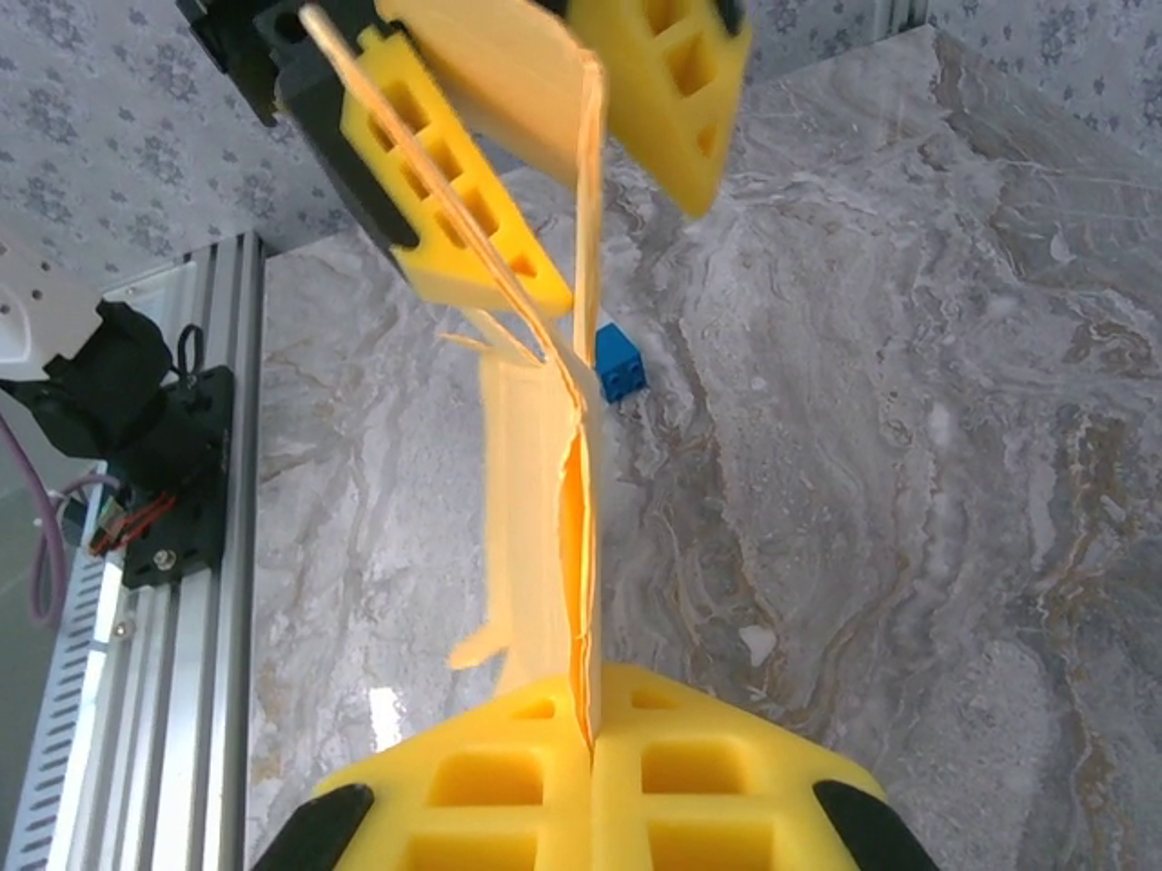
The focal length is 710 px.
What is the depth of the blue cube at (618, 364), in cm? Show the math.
True size ≈ 4.9 cm
Endpoints: (605, 327), (628, 393)
Size in pixels = √((628 - 605)² + (393 - 327)²) = 70 px
Depth = focal length × true size / size in pixels = 710 × 4.9 / 70 = 49.7 cm
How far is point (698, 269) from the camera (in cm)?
56.0
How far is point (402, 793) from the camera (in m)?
0.063
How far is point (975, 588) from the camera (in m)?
0.368
